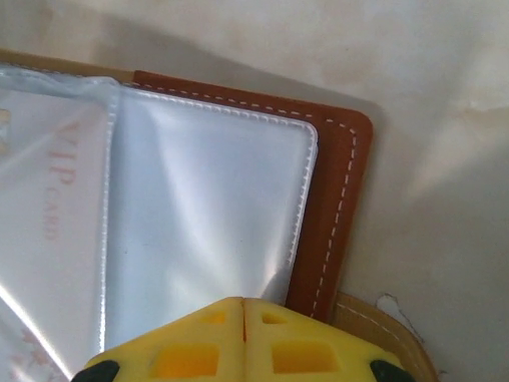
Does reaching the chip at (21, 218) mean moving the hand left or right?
left
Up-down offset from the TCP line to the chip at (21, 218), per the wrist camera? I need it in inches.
up: 0.7 in
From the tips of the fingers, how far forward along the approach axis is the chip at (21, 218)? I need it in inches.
approximately 0.6 in
